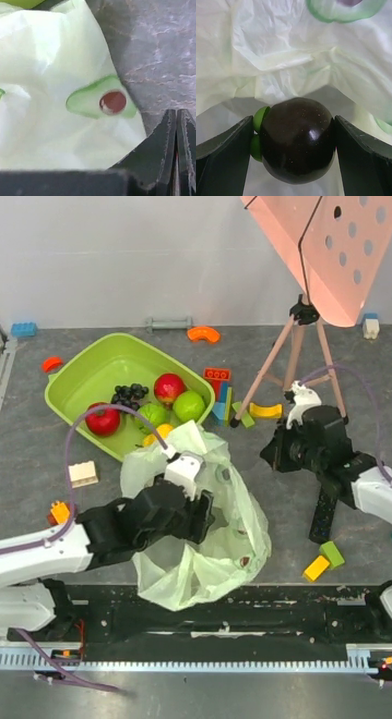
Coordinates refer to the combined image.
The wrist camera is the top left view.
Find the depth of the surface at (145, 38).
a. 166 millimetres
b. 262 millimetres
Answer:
b
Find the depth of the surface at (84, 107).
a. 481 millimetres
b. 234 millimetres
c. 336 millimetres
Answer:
b
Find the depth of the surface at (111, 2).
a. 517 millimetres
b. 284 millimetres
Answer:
b
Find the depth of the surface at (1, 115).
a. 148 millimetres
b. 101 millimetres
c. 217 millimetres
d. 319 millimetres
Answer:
c
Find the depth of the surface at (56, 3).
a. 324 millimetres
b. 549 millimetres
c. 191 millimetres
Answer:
a
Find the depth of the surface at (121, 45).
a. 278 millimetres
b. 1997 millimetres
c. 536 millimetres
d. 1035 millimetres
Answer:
a
